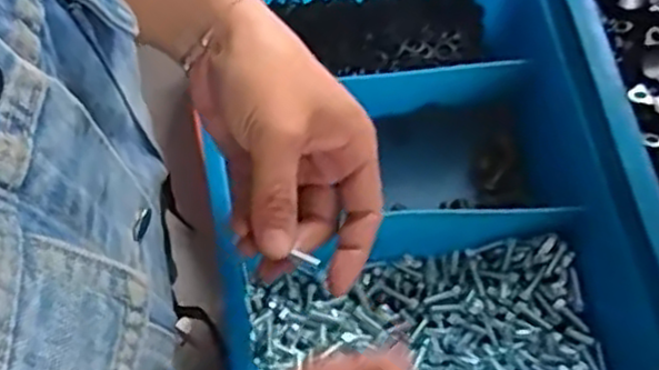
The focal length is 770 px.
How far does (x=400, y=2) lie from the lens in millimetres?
615

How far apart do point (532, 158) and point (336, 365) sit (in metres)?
0.29

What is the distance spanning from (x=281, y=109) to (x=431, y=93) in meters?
0.27

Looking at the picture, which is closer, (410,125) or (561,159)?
(561,159)

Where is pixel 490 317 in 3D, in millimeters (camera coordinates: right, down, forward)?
(102, 87, 530)

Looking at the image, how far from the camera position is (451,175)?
58.2 cm

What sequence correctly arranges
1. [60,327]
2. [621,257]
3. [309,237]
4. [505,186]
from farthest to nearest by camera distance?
[505,186] > [621,257] > [309,237] > [60,327]

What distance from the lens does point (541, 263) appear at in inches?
20.93

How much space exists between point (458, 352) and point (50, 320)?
13.78 inches

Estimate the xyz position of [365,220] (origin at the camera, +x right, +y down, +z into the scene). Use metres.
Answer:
(0.016, 0.018, 0.393)

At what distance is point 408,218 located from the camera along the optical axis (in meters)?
0.50

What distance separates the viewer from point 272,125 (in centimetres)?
35.1

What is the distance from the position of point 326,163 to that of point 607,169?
0.623 feet

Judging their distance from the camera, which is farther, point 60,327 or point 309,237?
point 309,237

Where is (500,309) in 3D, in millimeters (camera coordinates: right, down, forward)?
(108, 82, 531)

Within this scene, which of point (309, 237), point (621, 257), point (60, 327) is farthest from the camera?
point (621, 257)

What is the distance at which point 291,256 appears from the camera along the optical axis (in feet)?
1.23

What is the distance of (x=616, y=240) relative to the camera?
1.614 feet

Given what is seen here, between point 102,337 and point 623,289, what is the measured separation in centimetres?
35.2

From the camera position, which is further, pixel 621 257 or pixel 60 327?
pixel 621 257

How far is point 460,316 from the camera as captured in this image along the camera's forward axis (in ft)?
1.73

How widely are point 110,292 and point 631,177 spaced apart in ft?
1.11

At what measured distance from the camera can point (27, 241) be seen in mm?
207
